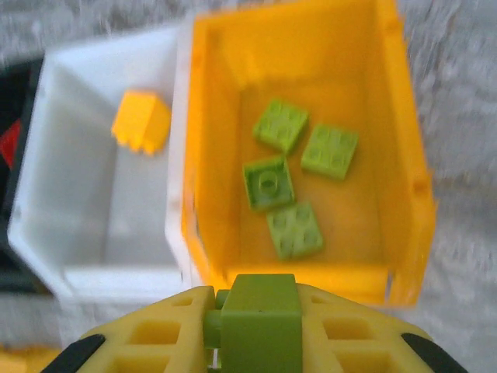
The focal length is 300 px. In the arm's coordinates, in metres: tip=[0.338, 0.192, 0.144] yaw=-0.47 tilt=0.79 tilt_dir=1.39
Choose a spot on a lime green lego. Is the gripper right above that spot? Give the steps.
Lime green lego: pixel (328, 153)
Where the gripper would land: (252, 301)
Gap right in the picture ≈ 0.027 m
Gap up in the picture ≈ 0.089 m
Picture right, in the arm's axes = (cos(yaw), sin(yaw)) = (cos(-0.47), sin(-0.47)) = (0.892, -0.453)
Picture up, in the arm's axes = (-sin(yaw), cos(yaw)) = (0.453, 0.892)
Move = gap right × picture right + gap up × picture up = 0.027 × (0.892, -0.453) + 0.089 × (0.453, 0.892) = (0.064, 0.067) m
Goal = tip + move = (0.338, 0.192) + (0.064, 0.067) = (0.402, 0.259) m
Length of the move = √(0.064² + 0.067²) = 0.093 m
Lined up (within 0.02 m)? 0.093 ≥ 0.02, so no
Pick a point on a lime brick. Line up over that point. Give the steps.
Lime brick: pixel (296, 235)
Where the gripper would land: (252, 301)
Gap right in the picture ≈ 0.001 m
Gap up in the picture ≈ 0.035 m
Picture right, in the arm's axes = (cos(yaw), sin(yaw)) = (cos(-0.47), sin(-0.47)) = (0.892, -0.453)
Picture up, in the arm's axes = (-sin(yaw), cos(yaw)) = (0.453, 0.892)
Move = gap right × picture right + gap up × picture up = 0.001 × (0.892, -0.453) + 0.035 × (0.453, 0.892) = (0.017, 0.031) m
Goal = tip + move = (0.338, 0.192) + (0.017, 0.031) = (0.355, 0.223) m
Length of the move = √(0.017² + 0.031²) = 0.035 m
Lined up before moving (within 0.02 m)? 0.035 ≥ 0.02, so no
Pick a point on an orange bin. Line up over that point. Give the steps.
Orange bin: pixel (328, 57)
Where the gripper would land: (252, 301)
Gap right in the picture ≈ 0.034 m
Gap up in the picture ≈ 0.158 m
Picture right, in the arm's axes = (cos(yaw), sin(yaw)) = (cos(-0.47), sin(-0.47)) = (0.892, -0.453)
Picture up, in the arm's axes = (-sin(yaw), cos(yaw)) = (0.453, 0.892)
Move = gap right × picture right + gap up × picture up = 0.034 × (0.892, -0.453) + 0.158 × (0.453, 0.892) = (0.102, 0.126) m
Goal = tip + move = (0.338, 0.192) + (0.102, 0.126) = (0.440, 0.318) m
Length of the move = √(0.102² + 0.126²) = 0.162 m
Lined up before moving (within 0.02 m)? 0.162 ≥ 0.02, so no
